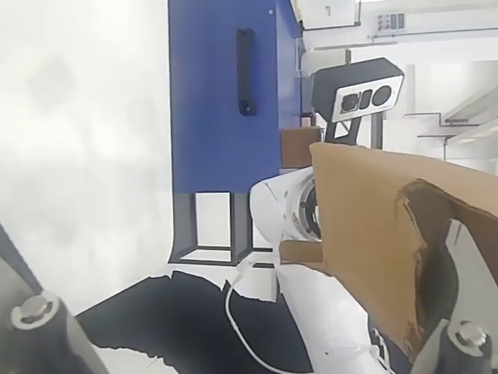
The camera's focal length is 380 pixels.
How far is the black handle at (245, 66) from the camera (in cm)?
61.8
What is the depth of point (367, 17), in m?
5.912
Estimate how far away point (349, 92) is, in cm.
28.7
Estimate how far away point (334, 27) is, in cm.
621.5
